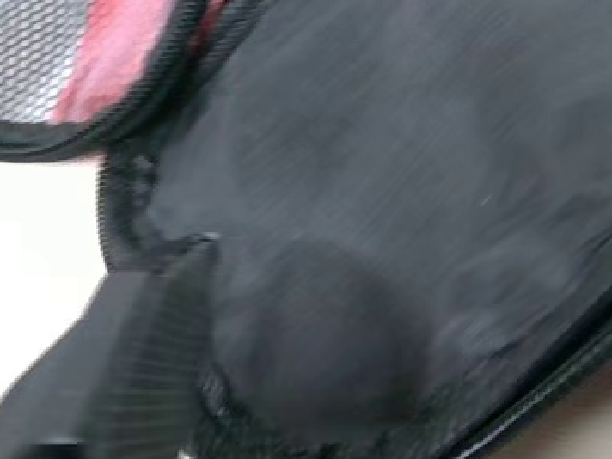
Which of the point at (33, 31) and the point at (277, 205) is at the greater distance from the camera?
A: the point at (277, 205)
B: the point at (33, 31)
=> B
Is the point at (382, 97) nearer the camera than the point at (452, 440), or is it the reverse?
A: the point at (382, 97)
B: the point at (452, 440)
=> B
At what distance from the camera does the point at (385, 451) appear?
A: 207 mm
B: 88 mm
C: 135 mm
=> B
